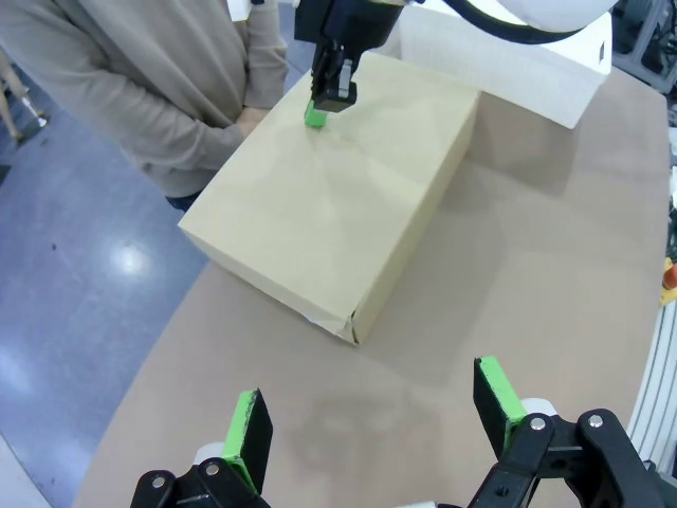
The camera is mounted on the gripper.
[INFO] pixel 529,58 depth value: 46.5 cm
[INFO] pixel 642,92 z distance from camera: 56.4 cm
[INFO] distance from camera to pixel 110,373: 141.1 cm
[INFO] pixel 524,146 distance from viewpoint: 53.2 cm
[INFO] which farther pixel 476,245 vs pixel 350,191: Pixel 476,245
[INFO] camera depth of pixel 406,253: 43.4 cm
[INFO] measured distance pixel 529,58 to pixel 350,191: 36.2 cm
